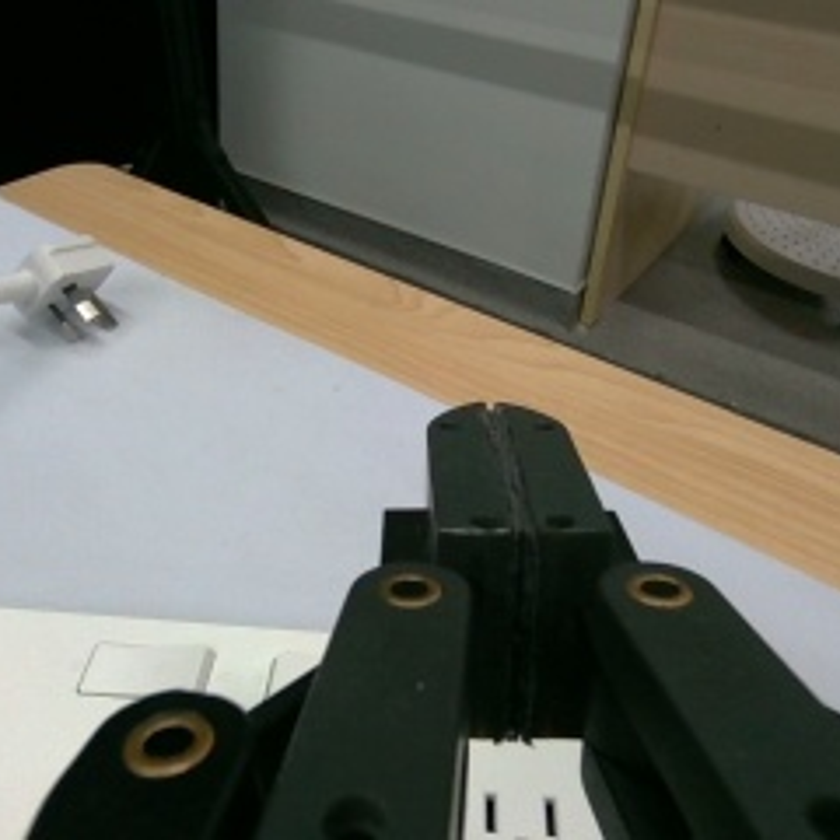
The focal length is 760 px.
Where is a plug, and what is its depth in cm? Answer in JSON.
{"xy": [68, 267], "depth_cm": 31.3}
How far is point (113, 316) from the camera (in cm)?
34.3
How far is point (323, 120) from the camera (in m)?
1.561
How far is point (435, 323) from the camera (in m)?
0.387
